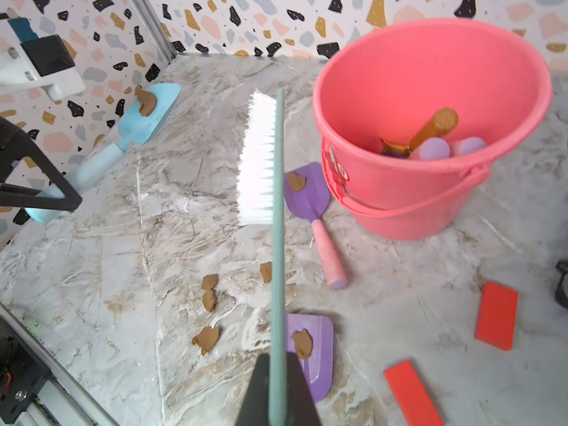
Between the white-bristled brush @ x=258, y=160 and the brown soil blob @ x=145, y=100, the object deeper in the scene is the brown soil blob.
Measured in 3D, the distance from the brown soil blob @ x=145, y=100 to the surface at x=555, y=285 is 0.51 metres.
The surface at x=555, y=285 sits 0.32 metres from the camera.
